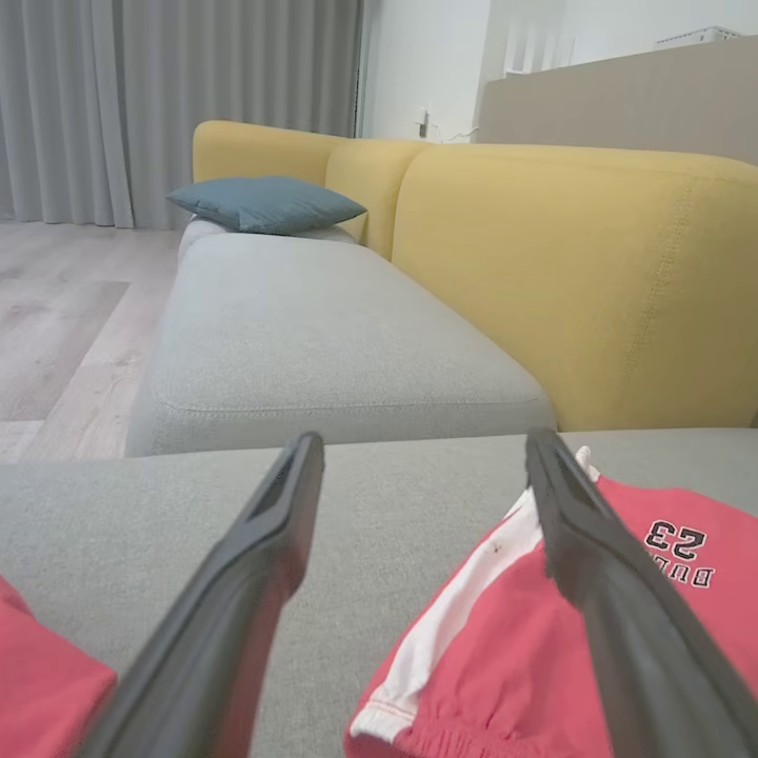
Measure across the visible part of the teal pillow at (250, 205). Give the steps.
Real span ≈ 59.4 cm
Opposite edges: (177, 205), (358, 205)
Apparent span = 358 − 177 = 181 px
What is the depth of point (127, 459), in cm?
41.0
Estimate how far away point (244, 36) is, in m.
3.026
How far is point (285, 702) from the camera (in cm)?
23.3
